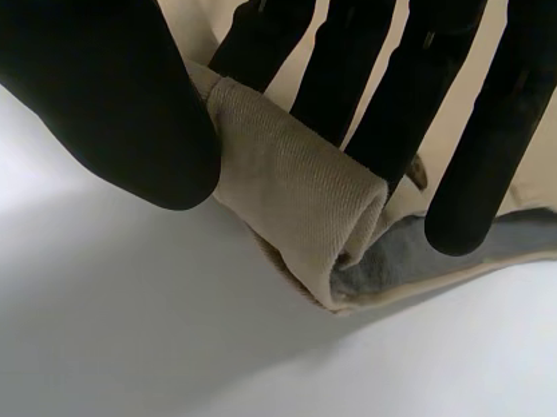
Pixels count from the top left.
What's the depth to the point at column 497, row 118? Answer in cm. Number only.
12.0
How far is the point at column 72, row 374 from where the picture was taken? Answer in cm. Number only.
14.3
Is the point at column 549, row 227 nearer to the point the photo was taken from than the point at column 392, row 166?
No
